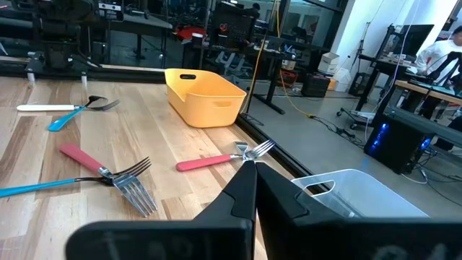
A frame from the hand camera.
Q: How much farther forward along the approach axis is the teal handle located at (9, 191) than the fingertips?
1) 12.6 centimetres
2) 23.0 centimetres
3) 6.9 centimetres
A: 1
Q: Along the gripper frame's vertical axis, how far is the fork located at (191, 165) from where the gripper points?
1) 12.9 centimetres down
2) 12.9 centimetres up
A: 1
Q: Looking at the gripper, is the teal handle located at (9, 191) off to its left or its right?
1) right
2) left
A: 2
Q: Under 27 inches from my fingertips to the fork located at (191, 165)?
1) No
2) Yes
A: 2
